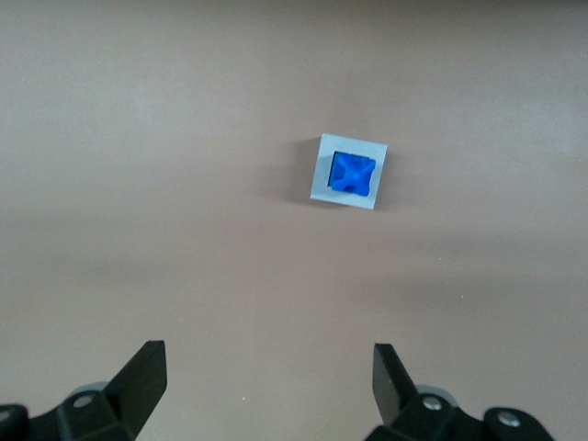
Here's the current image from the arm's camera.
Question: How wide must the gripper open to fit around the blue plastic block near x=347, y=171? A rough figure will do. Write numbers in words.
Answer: Nine centimetres

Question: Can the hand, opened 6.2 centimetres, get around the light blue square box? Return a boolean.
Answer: False

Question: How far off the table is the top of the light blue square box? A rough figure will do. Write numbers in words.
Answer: Eight centimetres

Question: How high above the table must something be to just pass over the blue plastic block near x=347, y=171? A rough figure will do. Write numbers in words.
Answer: Nine centimetres

